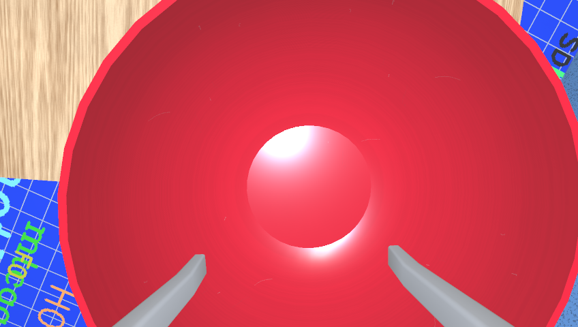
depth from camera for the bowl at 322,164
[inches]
About 6.9 in from the camera.
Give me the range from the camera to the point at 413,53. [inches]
Maybe 5.1 in.
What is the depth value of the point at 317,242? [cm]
It's roughly 17.9 cm from the lens.
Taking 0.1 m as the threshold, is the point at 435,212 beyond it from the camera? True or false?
True
